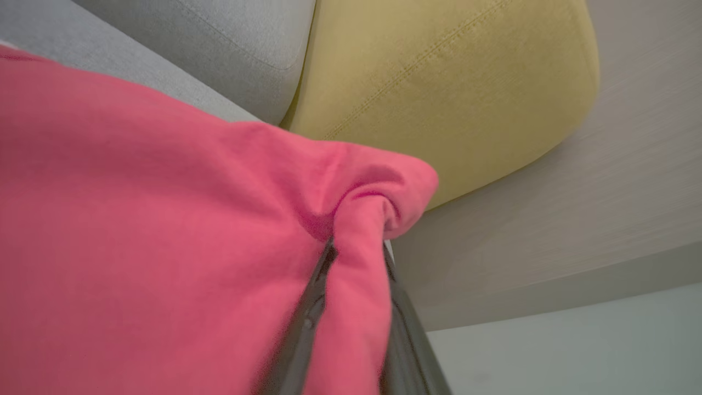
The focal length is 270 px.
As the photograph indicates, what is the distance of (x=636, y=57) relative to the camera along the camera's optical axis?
0.401m

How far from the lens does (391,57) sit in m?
0.334

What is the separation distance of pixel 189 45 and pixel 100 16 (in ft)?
0.298

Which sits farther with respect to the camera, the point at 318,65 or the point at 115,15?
the point at 318,65

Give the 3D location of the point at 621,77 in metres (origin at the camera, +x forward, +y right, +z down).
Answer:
(0.409, 0.431, -0.227)

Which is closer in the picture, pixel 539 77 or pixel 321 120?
pixel 539 77

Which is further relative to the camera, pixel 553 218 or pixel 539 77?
pixel 553 218

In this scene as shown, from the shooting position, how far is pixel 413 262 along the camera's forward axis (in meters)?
0.546

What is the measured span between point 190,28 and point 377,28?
240mm

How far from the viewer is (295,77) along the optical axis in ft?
1.515

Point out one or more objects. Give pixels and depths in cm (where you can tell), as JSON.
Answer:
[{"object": "yellow backrest", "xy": [439, 82], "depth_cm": 32.5}, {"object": "garment", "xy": [164, 247]}]

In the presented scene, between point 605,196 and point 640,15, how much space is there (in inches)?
13.08

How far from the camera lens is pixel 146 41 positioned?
12.09 inches

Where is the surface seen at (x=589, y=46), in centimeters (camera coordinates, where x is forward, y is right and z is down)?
(31.6, 29.3, -21.2)

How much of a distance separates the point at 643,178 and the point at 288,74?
1.769ft

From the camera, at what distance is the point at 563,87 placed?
337 mm

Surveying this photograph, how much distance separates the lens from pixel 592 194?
0.387 m

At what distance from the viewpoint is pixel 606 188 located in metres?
0.377
